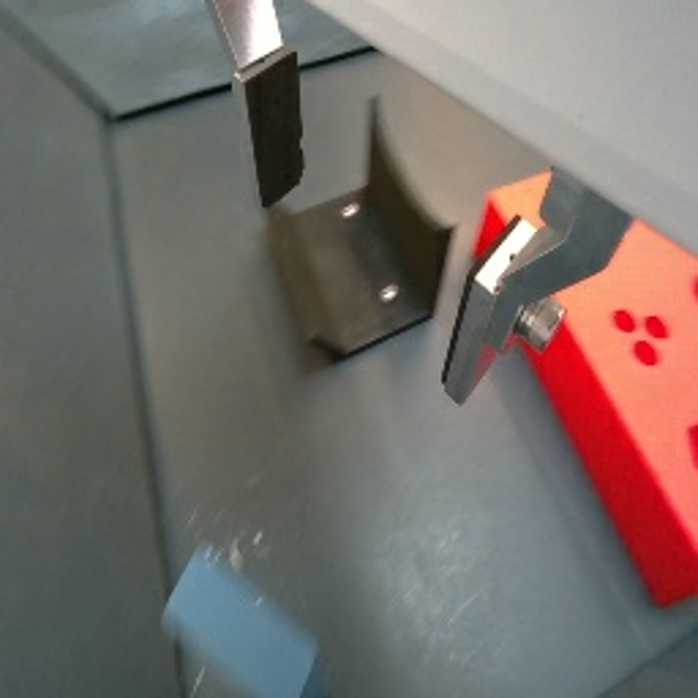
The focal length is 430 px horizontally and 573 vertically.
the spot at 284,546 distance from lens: 26.6 cm
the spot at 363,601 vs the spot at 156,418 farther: the spot at 156,418
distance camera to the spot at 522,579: 25.8 cm
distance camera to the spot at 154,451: 29.1 cm
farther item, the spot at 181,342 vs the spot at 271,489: the spot at 181,342
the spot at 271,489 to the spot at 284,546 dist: 3.0 cm
